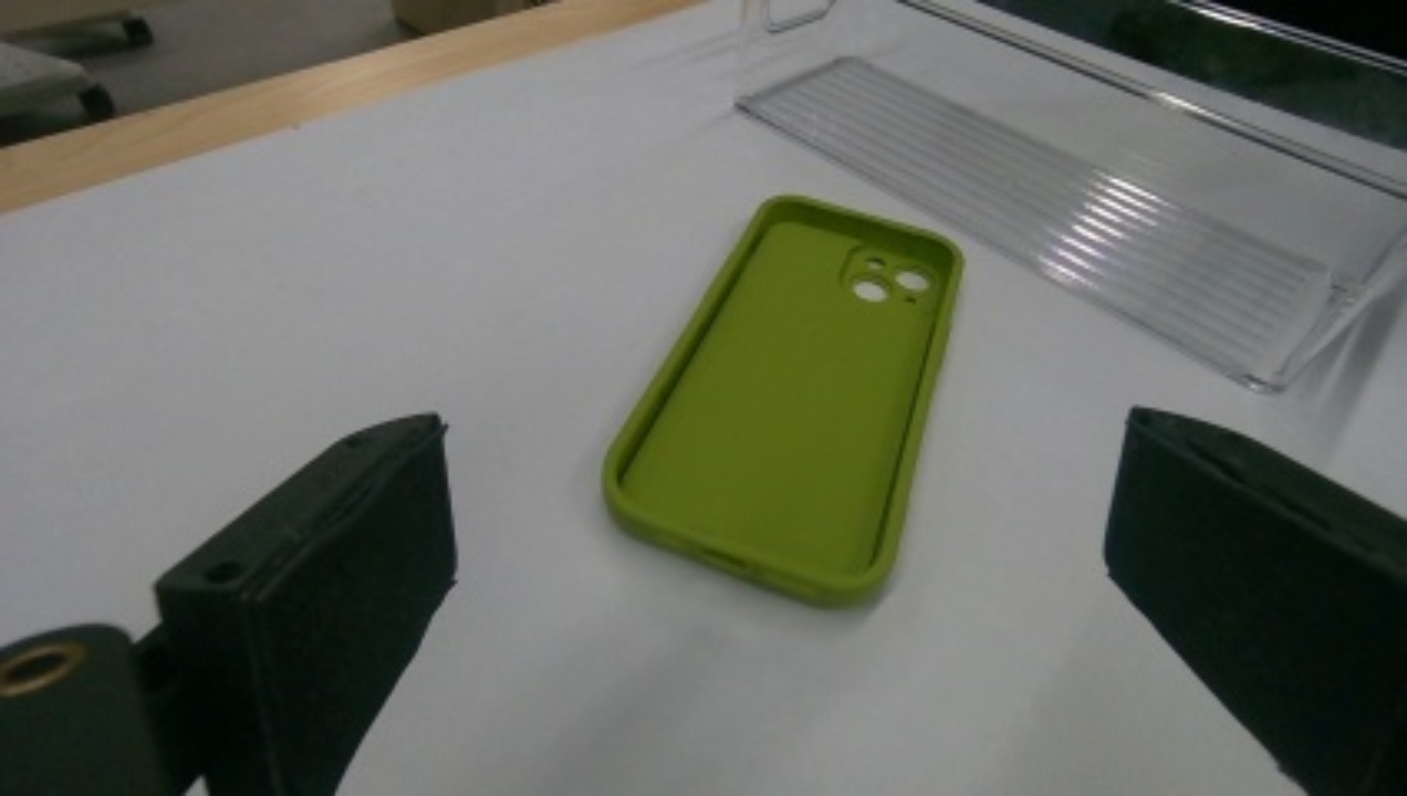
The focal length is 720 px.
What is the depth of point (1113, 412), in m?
0.224
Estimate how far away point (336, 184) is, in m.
0.279
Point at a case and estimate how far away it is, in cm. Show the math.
Location: (791, 399)
Edges: (672, 351), (921, 434)
Size in the image = sqrt((921 - 672)**2 + (434 - 351)**2) = 262 px
True size ~ 7.6 cm
Distance from the camera = focal length * true size / size in the image = 720 * 7.6 / 262 = 20.9 cm
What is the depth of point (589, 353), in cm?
22.6
